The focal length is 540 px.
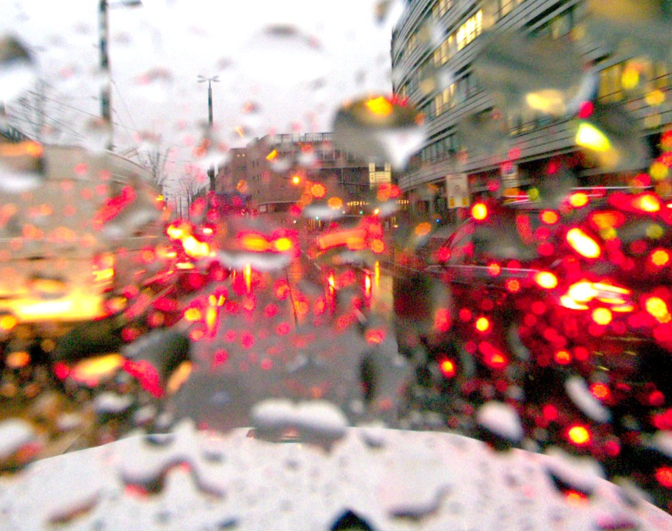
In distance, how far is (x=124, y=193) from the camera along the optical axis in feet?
22.0

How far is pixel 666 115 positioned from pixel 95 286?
1479cm

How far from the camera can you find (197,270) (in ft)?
45.6

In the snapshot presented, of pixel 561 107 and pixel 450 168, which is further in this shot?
pixel 450 168

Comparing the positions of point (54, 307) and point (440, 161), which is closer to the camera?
point (54, 307)

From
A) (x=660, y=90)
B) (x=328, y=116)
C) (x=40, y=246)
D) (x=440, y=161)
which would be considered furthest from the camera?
(x=328, y=116)

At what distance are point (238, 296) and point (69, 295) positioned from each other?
77.7 feet

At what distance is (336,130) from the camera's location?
181ft

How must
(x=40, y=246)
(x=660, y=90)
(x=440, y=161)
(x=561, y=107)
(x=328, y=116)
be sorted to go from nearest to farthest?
(x=40, y=246) → (x=660, y=90) → (x=561, y=107) → (x=440, y=161) → (x=328, y=116)

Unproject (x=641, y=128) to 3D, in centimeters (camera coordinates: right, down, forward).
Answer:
(796, -363, 1499)

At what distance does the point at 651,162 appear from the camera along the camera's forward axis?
1502 cm

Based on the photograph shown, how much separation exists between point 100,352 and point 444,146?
92.5 feet

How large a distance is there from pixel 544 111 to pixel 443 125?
8.73 metres

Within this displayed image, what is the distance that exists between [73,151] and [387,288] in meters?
51.8

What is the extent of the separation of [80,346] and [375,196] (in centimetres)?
5147

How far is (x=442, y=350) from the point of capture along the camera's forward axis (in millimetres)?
6528

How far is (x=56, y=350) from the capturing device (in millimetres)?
5799

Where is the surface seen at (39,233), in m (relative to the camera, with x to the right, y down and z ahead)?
(-3.36, -0.34, 5.76)

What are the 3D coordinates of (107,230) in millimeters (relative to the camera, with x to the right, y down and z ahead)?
(-2643, -392, 5949)

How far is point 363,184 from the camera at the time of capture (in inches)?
2215

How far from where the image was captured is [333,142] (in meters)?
55.6

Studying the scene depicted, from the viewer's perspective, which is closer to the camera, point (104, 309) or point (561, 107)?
point (104, 309)

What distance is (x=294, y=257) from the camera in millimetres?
21721
